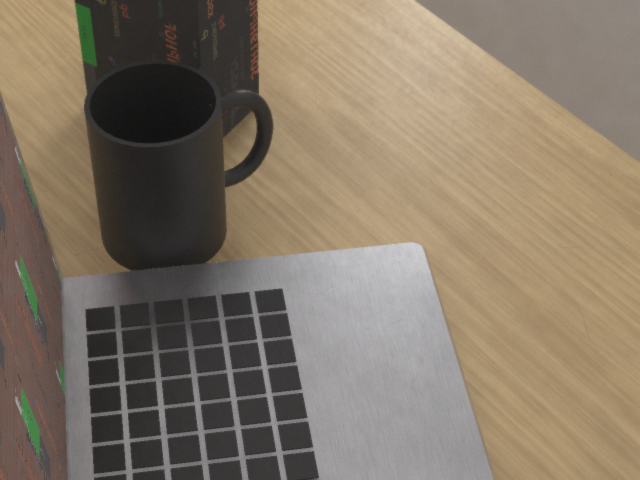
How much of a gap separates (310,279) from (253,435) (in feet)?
0.377

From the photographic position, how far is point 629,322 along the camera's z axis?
0.762 m

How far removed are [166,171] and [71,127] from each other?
0.173 metres

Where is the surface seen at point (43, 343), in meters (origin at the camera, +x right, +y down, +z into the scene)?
(-0.136, 0.051, 0.655)

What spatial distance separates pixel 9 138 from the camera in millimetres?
664

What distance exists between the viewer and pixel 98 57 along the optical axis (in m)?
0.854

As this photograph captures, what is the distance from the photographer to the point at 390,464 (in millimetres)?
674

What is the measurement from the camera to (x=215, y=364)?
0.717 meters

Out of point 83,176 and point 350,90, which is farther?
point 350,90

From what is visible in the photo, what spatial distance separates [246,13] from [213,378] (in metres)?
0.245

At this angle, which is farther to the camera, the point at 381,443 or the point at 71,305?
the point at 71,305

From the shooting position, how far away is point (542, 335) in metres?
0.753

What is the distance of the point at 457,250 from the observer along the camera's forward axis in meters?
0.800

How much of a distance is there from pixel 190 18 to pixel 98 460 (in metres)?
0.268

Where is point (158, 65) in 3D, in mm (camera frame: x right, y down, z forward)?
(-92, -100, 762)

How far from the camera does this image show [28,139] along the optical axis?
34.00 inches

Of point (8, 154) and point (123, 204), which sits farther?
point (123, 204)

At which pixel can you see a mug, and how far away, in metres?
(170, 179), 0.729 metres
